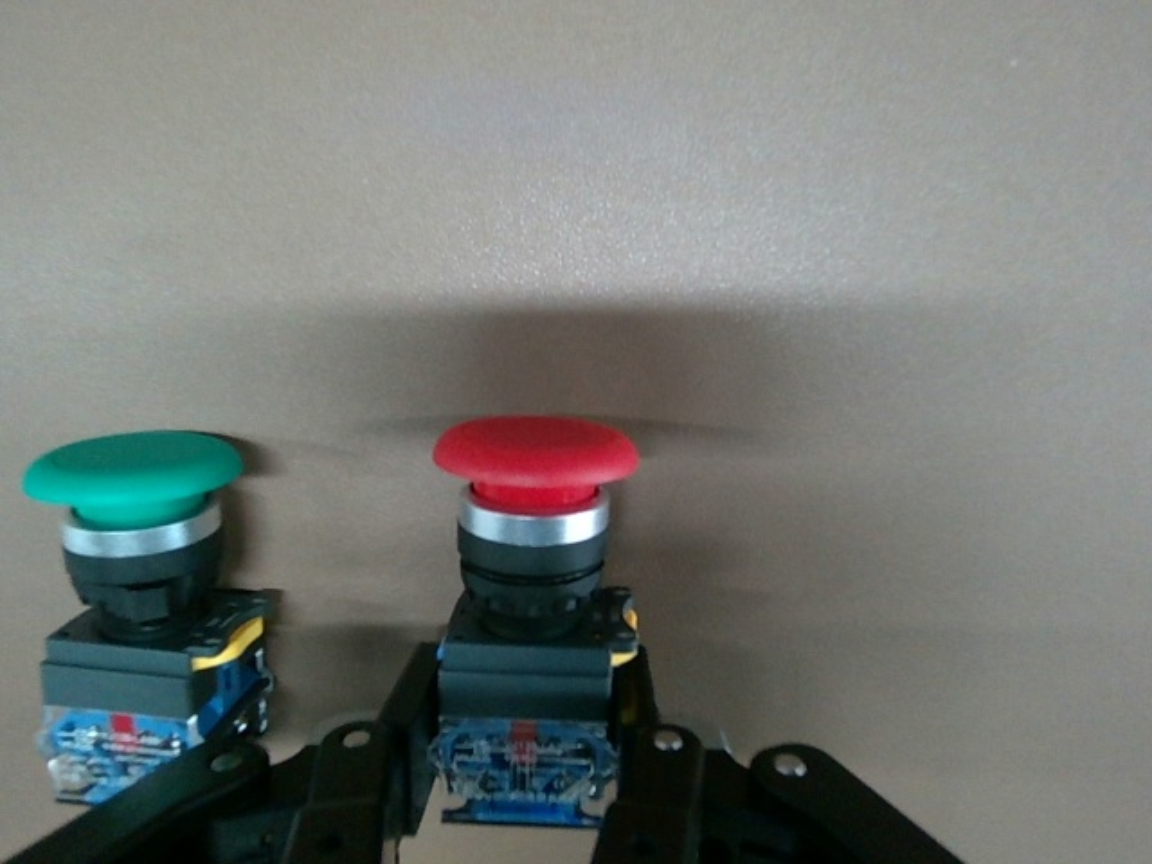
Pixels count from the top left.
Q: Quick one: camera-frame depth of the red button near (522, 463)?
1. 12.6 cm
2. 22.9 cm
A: 1
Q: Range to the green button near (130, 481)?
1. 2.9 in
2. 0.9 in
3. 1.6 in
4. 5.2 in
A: 4
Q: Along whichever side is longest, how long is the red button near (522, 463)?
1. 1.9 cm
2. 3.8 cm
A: 2
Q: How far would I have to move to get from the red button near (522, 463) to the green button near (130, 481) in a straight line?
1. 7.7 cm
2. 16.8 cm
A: 1
